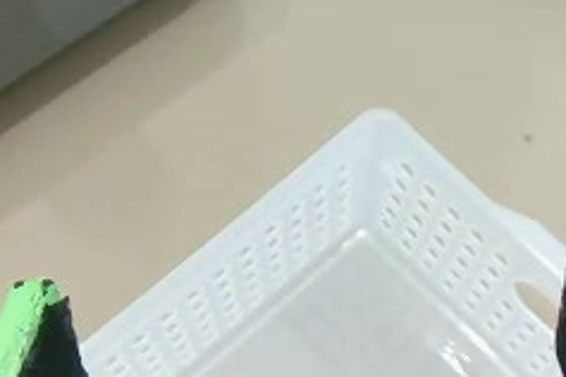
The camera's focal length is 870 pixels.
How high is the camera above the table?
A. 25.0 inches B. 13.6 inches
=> B.
